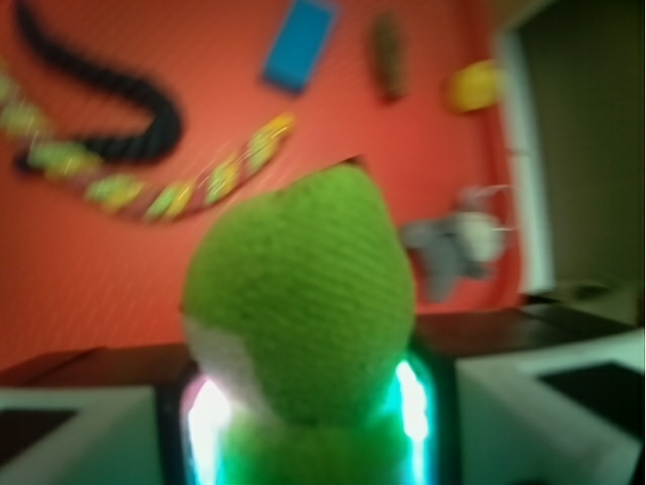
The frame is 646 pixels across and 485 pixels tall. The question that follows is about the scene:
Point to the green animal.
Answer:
(303, 303)

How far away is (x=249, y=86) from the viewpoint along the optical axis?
20.8cm

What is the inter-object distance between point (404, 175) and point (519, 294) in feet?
0.420

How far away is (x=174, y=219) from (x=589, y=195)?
0.294 metres

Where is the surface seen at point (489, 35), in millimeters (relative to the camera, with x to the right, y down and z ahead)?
(141, -164, 243)

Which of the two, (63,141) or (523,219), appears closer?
(63,141)

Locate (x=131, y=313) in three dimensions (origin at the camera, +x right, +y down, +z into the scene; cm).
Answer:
(-10.2, 3.9, 19.0)

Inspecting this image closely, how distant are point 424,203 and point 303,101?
0.357ft

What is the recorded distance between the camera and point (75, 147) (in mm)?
180

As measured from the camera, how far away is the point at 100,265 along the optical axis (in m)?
0.187

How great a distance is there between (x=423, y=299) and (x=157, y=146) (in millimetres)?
197

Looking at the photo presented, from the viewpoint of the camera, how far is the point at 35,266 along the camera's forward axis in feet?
0.586

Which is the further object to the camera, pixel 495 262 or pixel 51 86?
pixel 495 262

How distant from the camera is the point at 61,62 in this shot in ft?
0.593

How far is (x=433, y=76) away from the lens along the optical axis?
0.238 m

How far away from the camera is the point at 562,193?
25.1cm

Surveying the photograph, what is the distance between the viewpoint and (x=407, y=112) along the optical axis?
23.3cm
